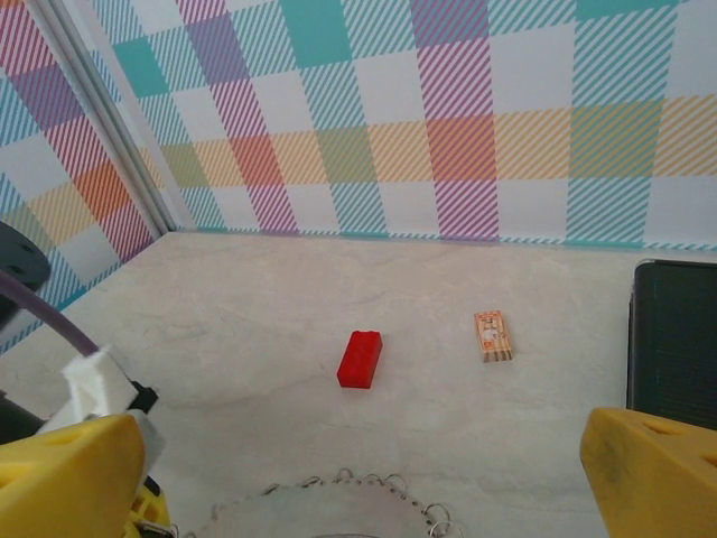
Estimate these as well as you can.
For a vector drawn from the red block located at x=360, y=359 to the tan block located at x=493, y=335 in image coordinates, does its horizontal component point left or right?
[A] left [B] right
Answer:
B
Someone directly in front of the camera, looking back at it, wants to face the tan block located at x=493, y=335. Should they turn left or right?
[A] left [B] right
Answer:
A
